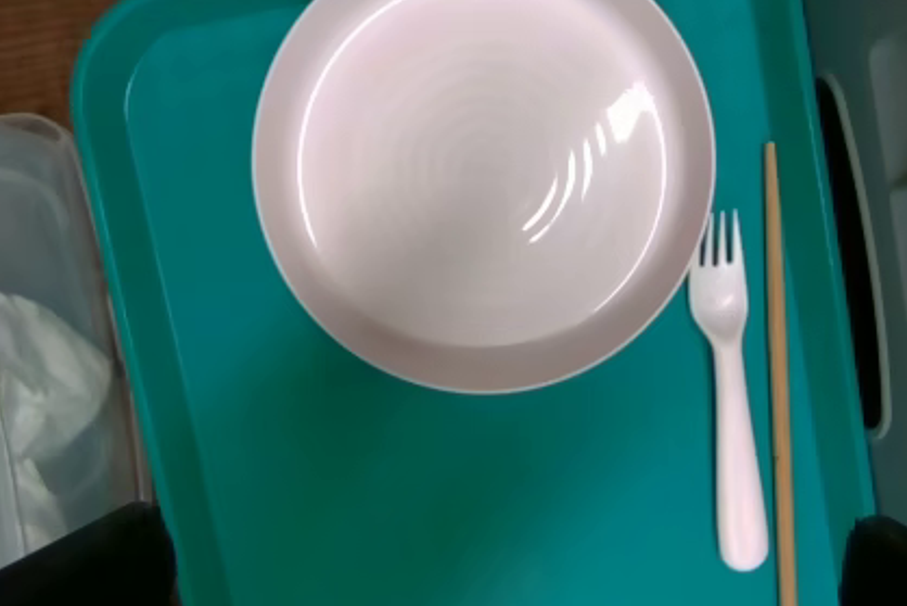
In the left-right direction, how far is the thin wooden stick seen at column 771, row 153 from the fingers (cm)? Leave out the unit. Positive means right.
11.4
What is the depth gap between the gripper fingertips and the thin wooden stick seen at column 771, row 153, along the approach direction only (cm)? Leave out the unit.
23.2
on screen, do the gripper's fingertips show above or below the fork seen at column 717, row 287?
below
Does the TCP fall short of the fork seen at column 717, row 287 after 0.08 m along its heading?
yes
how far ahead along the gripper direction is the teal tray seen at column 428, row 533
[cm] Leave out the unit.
16.8
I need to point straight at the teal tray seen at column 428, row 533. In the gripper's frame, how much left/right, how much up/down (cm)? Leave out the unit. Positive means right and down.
[-3.7, 16.6]
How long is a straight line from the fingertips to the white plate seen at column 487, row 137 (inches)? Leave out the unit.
9.0
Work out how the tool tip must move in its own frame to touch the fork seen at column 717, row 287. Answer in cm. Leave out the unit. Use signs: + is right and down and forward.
[9.0, 6.1, 20.6]
